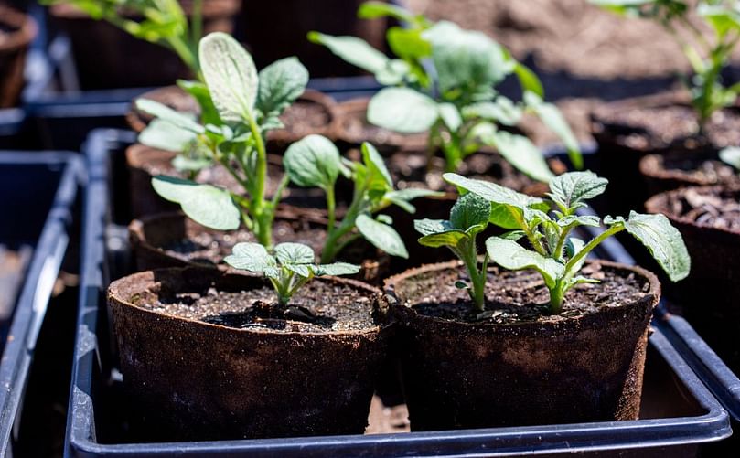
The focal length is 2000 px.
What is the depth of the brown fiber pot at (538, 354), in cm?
82.9
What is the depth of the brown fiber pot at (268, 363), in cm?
82.5
